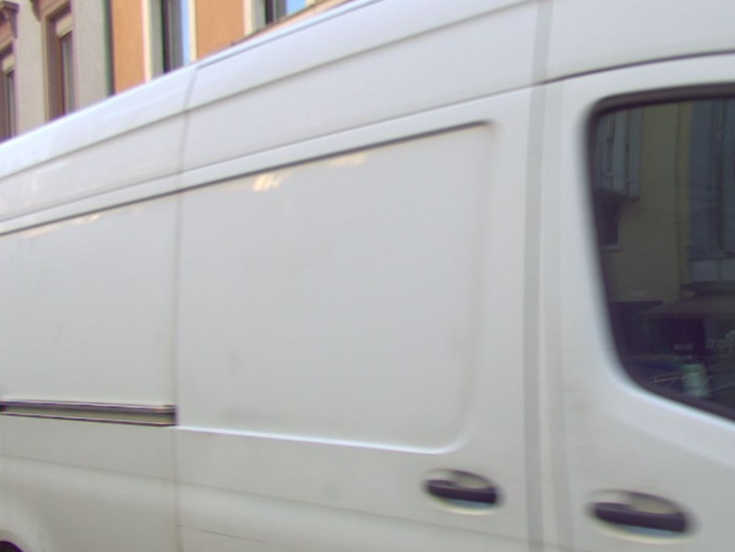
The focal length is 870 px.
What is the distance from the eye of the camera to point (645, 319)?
173 cm

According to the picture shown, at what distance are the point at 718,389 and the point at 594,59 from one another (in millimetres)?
664

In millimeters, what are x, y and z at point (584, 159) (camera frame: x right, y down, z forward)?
(464, -244, 1835)

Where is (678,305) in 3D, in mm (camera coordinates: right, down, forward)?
(623, 53, 1674)

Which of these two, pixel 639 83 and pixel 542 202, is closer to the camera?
pixel 639 83

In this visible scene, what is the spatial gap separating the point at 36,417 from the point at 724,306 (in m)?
2.94

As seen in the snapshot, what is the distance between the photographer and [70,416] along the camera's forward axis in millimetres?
3468

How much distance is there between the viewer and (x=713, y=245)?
1.62m

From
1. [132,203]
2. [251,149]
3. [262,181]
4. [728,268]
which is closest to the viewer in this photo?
[728,268]

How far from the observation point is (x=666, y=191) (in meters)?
1.71

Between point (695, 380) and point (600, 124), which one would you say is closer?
point (695, 380)

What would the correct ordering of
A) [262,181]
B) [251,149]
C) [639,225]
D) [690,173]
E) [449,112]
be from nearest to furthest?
[690,173] < [639,225] < [449,112] < [262,181] < [251,149]

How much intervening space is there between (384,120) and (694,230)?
2.74 feet

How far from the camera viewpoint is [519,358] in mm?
1990

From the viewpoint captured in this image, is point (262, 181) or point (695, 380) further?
point (262, 181)

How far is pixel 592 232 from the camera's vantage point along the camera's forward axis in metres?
1.88

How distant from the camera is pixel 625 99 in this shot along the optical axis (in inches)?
67.4

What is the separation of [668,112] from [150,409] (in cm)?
205

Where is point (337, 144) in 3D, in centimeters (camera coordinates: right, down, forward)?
(-7, -33, 233)

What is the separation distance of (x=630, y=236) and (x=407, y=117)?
65cm

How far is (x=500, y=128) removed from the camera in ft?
6.84

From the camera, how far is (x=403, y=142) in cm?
232

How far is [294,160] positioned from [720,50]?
140 centimetres
